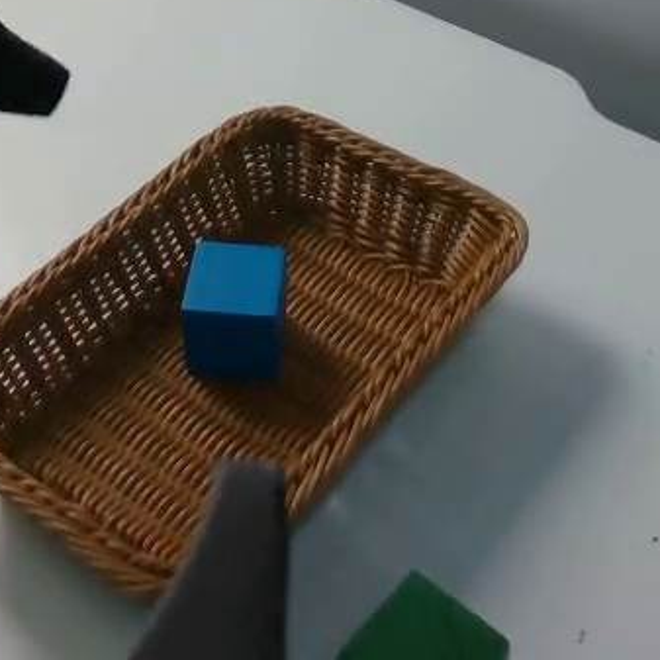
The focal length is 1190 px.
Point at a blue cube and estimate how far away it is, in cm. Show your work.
Pixel: (235, 282)
Opposite edges: (230, 379), (236, 244)
Apparent size = √((236 - 230)² + (379 - 244)²) = 135 px
Real size ≈ 7.2 cm
Depth = focal length · real size / apparent size = 1190 · 7.2 / 135 = 63.5 cm
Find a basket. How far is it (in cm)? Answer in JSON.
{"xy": [61, 396], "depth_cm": 63.8}
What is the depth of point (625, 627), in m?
0.53
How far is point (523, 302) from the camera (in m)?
0.68
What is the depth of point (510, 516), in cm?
58.0
